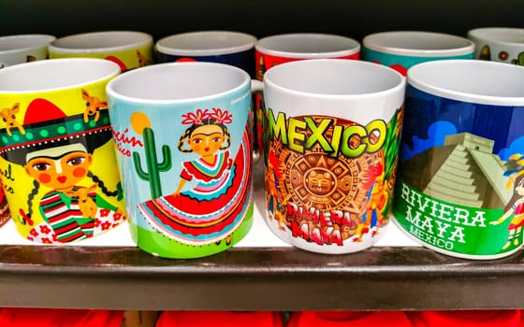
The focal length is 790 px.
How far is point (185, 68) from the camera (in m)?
0.525
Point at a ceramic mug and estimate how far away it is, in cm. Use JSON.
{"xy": [184, 156], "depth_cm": 46.0}
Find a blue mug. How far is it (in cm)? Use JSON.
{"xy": [209, 49], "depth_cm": 61.6}
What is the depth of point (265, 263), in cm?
49.0
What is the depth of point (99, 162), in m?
0.498
